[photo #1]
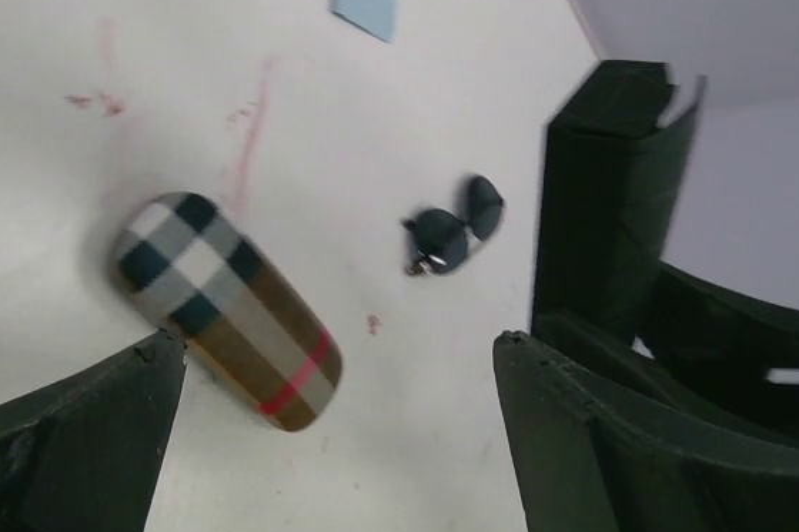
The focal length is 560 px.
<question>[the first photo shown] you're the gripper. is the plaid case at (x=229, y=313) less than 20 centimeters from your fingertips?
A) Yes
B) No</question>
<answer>A) Yes</answer>
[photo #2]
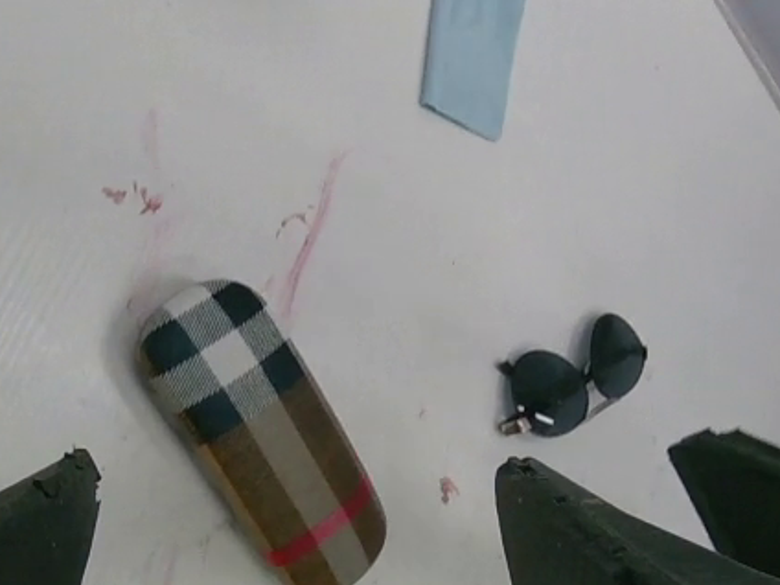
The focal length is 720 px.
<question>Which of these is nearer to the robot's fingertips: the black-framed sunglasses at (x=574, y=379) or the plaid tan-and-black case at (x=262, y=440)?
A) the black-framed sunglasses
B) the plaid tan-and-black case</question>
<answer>B) the plaid tan-and-black case</answer>
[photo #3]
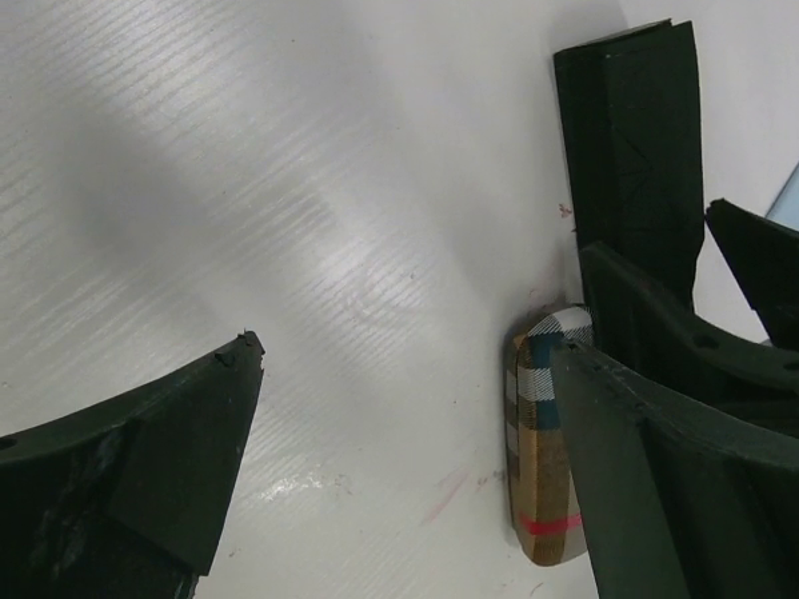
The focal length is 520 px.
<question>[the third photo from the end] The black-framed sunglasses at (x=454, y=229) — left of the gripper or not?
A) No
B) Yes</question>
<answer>A) No</answer>
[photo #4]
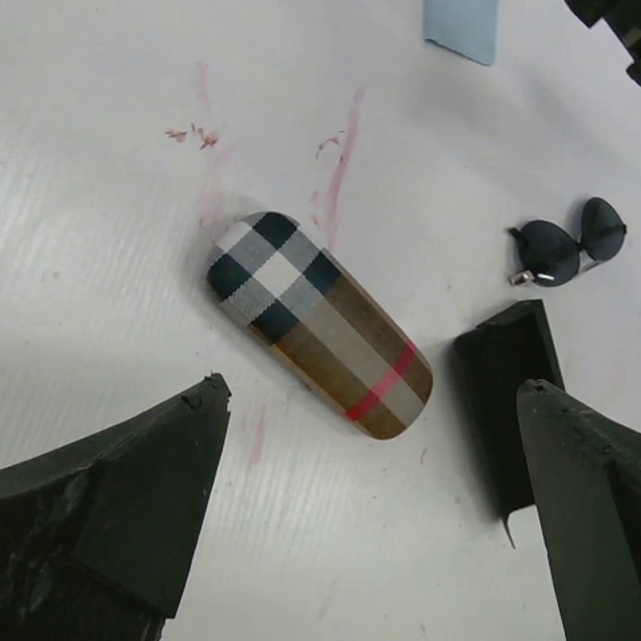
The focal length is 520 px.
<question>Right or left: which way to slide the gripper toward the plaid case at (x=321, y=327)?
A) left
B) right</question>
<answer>A) left</answer>
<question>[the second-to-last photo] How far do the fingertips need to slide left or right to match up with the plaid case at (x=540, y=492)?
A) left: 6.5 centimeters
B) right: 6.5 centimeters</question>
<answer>B) right: 6.5 centimeters</answer>
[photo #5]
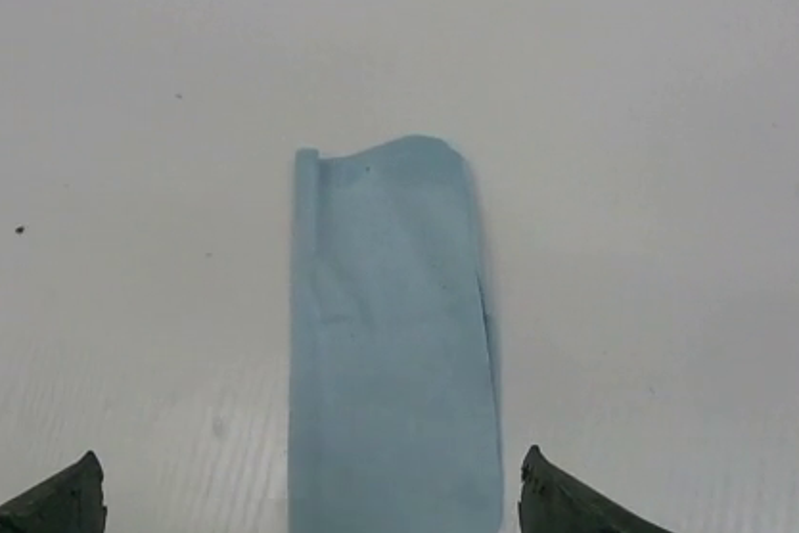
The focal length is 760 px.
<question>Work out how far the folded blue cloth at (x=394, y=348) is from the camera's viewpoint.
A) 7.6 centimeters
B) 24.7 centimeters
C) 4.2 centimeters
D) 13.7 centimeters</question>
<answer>B) 24.7 centimeters</answer>
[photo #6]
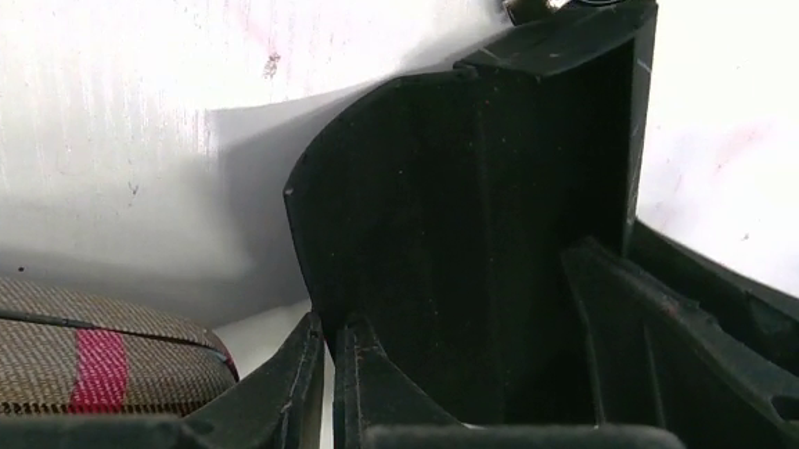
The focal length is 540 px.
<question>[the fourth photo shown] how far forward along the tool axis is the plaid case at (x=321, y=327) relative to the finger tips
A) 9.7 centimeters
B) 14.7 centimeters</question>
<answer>A) 9.7 centimeters</answer>
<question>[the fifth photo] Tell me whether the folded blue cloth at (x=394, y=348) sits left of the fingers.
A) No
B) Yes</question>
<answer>A) No</answer>
